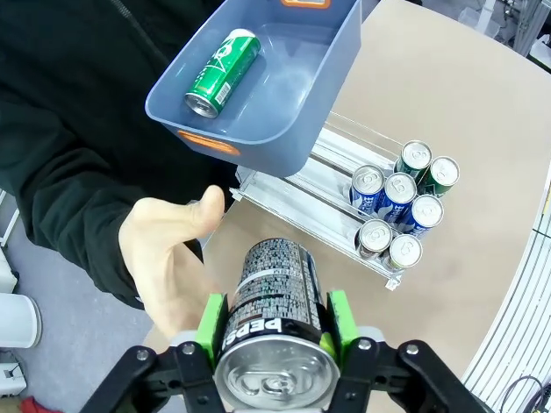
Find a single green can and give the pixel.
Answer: (223, 70)
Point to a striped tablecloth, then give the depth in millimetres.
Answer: This photo doesn't show any striped tablecloth.
